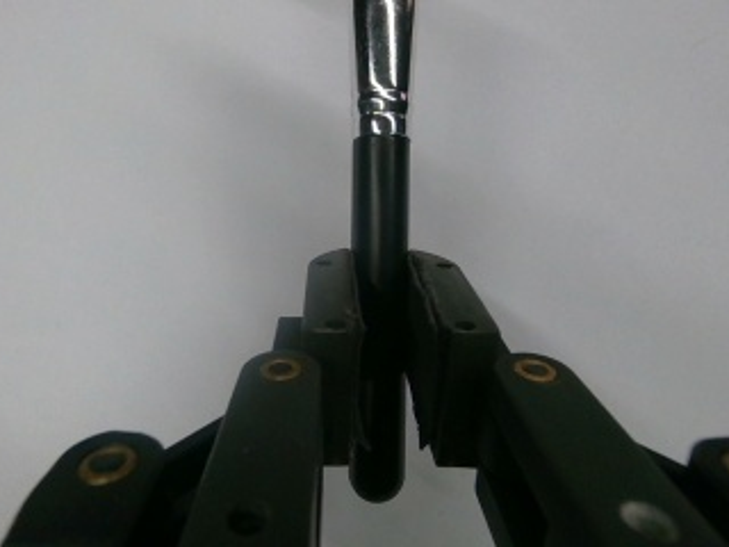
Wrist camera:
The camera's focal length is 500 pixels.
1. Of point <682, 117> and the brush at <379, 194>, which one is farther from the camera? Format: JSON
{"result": "point <682, 117>"}
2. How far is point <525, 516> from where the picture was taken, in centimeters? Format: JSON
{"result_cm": 6.4}
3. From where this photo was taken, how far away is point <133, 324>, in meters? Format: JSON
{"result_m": 0.142}
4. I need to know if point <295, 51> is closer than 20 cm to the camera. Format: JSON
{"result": true}
